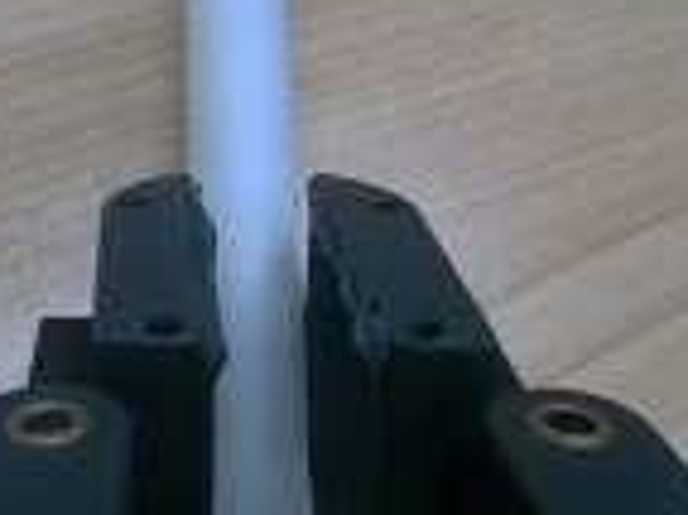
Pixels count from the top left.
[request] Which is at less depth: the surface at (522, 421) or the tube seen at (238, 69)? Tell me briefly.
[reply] the surface at (522, 421)
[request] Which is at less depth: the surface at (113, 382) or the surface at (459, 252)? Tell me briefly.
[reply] the surface at (113, 382)
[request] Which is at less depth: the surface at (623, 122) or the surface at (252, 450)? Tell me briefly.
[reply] the surface at (252, 450)
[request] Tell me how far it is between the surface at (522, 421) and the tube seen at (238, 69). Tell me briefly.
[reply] Approximately 2.2 in.
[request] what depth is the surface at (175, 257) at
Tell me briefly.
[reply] Close to 3.6 in.
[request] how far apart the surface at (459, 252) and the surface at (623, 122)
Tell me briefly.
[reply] About 1.3 in, straight-line.
